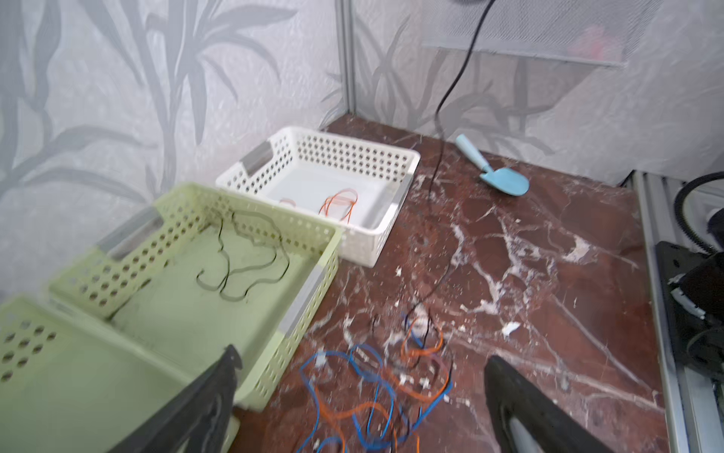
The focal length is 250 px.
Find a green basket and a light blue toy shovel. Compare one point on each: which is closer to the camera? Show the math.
Green basket: at (132, 285), depth ≈ 36.9 cm
Light blue toy shovel: at (506, 180), depth ≈ 51.9 cm
Depths: 36.9 < 51.9
Closer to the camera: green basket
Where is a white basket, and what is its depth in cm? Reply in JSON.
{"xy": [318, 164], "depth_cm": 56.7}
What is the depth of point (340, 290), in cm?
37.0
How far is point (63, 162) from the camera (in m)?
0.356
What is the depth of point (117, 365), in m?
0.303
